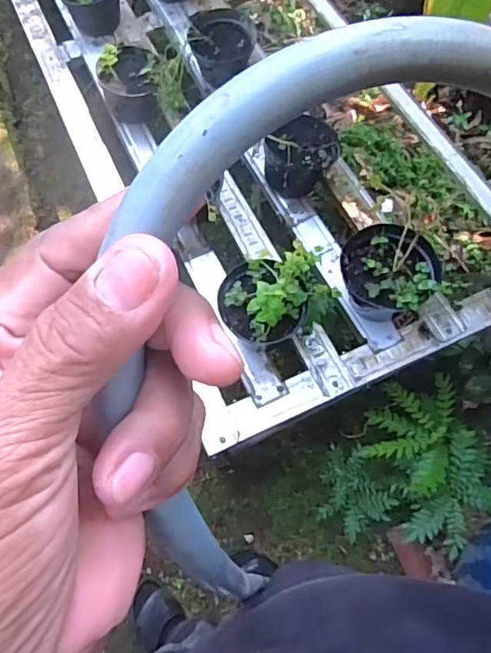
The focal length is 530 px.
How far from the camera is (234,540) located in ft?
4.279

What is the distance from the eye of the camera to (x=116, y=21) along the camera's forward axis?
1394mm

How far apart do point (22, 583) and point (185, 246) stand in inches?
43.33

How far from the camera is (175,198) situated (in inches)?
4.90

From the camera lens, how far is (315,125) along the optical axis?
120.7cm

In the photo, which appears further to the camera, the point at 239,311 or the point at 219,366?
the point at 239,311

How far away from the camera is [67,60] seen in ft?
4.438

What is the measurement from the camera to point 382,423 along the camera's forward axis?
4.205 ft

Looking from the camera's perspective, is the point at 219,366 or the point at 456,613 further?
the point at 456,613

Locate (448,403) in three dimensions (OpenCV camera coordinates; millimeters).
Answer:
(435, 160, 1213)

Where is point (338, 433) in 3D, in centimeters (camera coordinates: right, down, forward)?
(23.1, 26.6, 140.7)

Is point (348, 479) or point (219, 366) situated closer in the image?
point (219, 366)

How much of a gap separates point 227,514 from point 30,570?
1270mm

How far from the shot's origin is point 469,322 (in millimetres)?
1116

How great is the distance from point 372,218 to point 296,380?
1.334 ft

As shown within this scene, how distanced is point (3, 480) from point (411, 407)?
121.1 centimetres

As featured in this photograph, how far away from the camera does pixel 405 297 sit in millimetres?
1021

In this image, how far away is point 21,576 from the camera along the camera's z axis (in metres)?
0.117

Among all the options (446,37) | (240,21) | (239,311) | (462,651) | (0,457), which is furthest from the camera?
(240,21)

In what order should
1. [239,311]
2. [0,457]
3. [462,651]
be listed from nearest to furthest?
[0,457], [462,651], [239,311]

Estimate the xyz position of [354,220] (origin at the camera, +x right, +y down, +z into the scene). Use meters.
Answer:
(0.245, -0.243, 1.208)

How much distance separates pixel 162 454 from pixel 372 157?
1.623 m

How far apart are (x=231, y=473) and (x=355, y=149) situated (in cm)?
100.1
